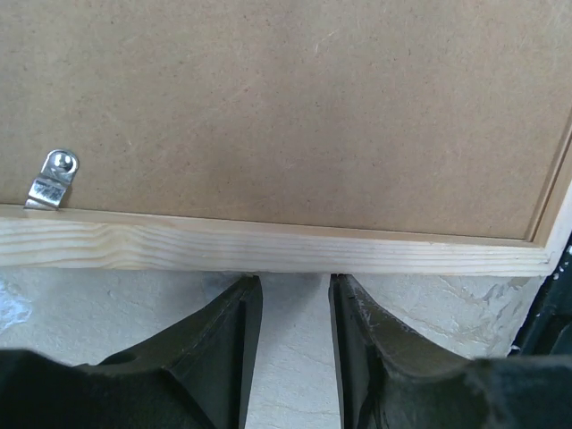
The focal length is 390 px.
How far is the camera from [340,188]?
0.457 feet

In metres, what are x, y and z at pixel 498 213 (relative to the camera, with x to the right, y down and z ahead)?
(0.095, -0.001, 0.164)

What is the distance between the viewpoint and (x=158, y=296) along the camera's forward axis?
14.3 cm

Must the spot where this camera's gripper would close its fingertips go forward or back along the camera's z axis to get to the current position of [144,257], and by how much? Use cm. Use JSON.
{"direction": "back", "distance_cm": 2.9}

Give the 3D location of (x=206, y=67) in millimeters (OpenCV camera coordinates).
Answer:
(-23, -43, 116)

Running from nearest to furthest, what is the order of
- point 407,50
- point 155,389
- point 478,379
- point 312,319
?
point 478,379 < point 155,389 < point 407,50 < point 312,319

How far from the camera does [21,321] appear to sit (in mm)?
132

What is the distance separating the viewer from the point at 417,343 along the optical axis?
0.257 feet

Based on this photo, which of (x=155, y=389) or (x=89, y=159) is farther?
(x=89, y=159)

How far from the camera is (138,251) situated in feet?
0.388

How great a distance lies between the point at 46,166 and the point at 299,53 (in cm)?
8.1

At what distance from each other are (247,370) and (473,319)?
5.48 inches

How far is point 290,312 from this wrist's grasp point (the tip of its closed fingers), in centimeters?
2.0

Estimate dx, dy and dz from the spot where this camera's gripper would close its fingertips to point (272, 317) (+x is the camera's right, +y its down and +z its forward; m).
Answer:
(-0.010, 0.016, 0.012)

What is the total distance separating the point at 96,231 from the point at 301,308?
86mm

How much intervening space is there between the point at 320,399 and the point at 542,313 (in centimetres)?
14.0

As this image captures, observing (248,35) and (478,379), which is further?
(248,35)

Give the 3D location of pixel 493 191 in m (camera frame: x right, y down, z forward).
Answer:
(0.090, -0.010, 0.159)

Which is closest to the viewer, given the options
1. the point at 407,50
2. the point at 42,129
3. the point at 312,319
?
the point at 42,129

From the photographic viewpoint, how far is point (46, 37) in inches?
4.09

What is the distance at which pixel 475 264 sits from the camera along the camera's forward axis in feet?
0.528

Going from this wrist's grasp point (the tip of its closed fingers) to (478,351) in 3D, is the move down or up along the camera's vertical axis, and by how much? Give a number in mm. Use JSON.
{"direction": "down", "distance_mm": 51}

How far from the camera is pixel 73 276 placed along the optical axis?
132 millimetres

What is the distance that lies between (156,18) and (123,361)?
0.293 feet

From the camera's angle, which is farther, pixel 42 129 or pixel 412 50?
pixel 412 50

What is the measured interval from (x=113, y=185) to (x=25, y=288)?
0.047 metres

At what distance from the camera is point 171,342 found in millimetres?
82
